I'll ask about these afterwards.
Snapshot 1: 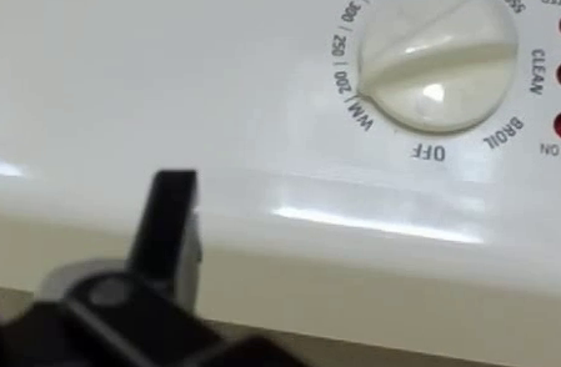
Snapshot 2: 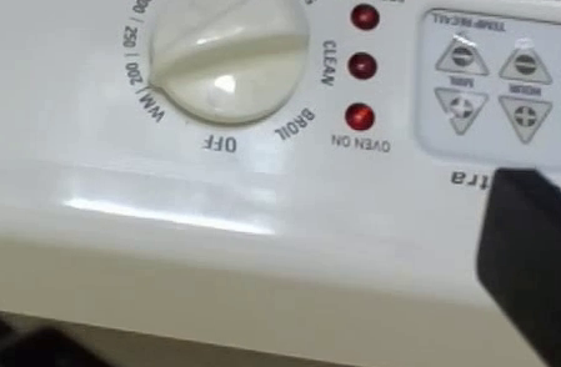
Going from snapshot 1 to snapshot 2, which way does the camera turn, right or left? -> right
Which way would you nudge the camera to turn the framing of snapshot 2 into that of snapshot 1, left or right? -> left
